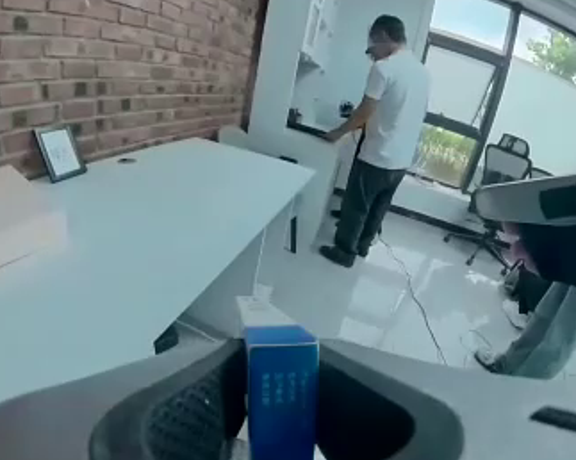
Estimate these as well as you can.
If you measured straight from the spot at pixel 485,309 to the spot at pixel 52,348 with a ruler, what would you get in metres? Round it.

2.3

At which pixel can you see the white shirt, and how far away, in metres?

378,136, 1.4m

